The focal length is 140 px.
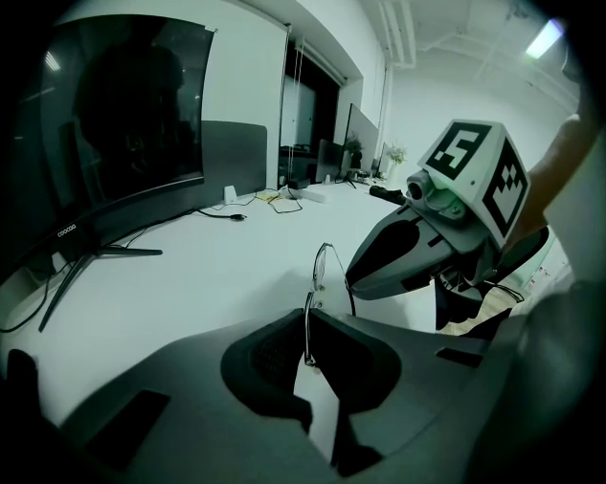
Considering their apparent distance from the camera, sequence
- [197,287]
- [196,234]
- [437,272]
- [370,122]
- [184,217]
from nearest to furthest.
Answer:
[437,272] → [197,287] → [196,234] → [184,217] → [370,122]

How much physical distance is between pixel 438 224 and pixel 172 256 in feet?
1.29

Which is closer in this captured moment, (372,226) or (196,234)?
(196,234)

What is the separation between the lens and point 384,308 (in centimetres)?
18.3

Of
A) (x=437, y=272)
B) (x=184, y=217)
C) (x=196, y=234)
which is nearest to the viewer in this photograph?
(x=437, y=272)

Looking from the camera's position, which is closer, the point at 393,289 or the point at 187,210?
the point at 393,289

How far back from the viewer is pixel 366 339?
6.1cm

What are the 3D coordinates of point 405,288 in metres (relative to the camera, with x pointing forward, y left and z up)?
(0.110, -0.091, -0.042)

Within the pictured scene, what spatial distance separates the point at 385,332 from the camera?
0.205 feet

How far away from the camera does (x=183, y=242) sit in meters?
0.26

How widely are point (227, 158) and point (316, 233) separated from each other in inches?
13.98

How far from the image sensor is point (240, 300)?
0.18 metres

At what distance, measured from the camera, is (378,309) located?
0.18 metres

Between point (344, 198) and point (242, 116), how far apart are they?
2.017 ft

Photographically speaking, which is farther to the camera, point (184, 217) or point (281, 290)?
point (184, 217)

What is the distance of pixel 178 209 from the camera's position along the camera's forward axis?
33.4cm

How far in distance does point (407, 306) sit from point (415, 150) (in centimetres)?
281.9

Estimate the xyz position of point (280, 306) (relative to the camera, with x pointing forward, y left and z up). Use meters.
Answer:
(0.180, 0.030, -0.085)

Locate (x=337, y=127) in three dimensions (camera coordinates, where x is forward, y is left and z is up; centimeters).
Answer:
(122.5, -35.0, 117.4)

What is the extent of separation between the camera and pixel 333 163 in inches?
33.67

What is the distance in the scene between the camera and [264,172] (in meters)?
0.52

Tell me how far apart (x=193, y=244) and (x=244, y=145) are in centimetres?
34.7

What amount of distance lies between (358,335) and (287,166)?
1141 millimetres
